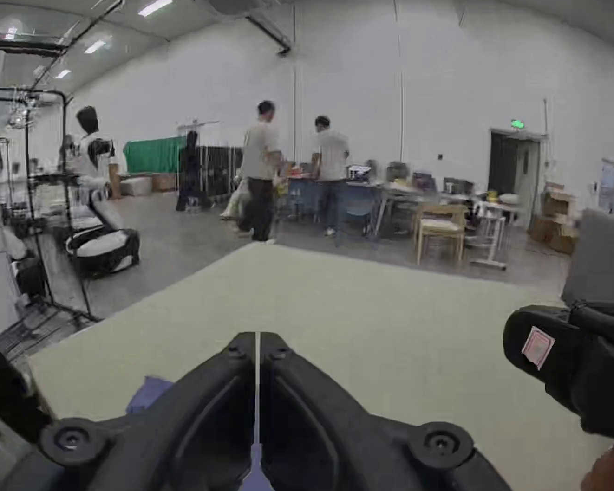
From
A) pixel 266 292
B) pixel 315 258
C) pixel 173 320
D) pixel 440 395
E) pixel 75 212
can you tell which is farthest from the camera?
pixel 75 212

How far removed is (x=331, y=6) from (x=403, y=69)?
2441 millimetres

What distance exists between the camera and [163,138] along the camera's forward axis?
712.9 cm

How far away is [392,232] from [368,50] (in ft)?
13.987

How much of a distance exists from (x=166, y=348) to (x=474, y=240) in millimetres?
4145

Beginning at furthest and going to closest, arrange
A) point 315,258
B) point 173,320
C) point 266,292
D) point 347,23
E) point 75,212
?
point 347,23 > point 75,212 > point 315,258 > point 266,292 > point 173,320

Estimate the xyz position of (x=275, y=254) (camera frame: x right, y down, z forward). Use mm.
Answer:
(-183, 54, 1547)

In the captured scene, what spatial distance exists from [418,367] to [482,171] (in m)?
5.828

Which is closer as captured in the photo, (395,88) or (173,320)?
(173,320)

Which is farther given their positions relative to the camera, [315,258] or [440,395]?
[315,258]

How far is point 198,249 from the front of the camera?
284.9 centimetres

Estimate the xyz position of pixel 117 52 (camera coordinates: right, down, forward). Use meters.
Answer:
(-6.250, -6.660, 5.717)

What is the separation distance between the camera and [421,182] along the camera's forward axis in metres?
3.396

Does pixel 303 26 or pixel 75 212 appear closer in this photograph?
pixel 75 212

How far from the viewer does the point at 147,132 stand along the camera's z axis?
7.597 m

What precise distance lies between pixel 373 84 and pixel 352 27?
5.172 feet

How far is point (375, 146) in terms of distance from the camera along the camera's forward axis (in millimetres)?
5551

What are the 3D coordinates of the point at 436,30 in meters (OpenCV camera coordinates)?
(3.225, -4.647, 4.209)

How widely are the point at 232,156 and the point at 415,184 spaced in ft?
13.764

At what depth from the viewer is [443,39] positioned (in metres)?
4.242

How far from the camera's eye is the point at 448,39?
420.6 centimetres

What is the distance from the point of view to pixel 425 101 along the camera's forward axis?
488.7 cm

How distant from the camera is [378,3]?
172.01 inches
